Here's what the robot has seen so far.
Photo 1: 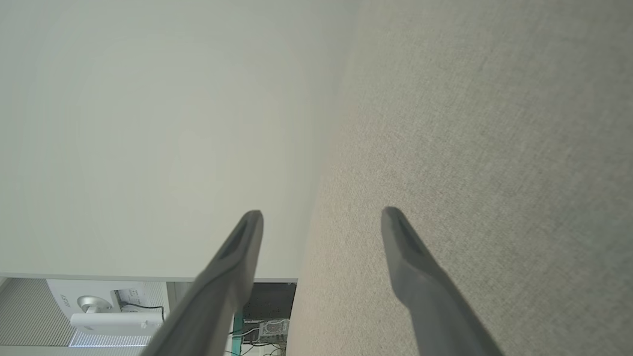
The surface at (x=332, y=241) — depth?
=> 14.2 inches
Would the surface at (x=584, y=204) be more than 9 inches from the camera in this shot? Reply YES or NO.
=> NO
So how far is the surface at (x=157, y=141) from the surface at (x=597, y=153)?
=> 32.2 inches
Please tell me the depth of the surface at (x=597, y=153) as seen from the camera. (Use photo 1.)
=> 3.9 inches
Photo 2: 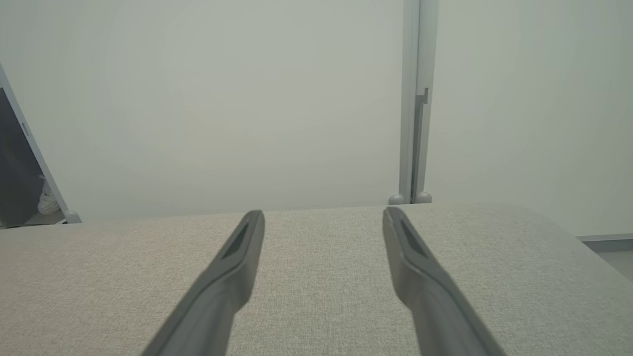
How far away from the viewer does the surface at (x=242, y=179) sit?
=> 30.2 inches
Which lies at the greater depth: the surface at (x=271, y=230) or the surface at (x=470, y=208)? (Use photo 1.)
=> the surface at (x=271, y=230)
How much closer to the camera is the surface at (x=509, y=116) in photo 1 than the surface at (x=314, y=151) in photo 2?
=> 23.4 inches
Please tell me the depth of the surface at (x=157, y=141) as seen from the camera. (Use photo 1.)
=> 29.2 inches
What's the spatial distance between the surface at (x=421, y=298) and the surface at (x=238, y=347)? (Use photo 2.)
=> 9.0 inches
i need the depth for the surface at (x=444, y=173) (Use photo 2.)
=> 29.4 inches
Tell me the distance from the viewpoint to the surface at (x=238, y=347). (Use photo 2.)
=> 9.9 inches
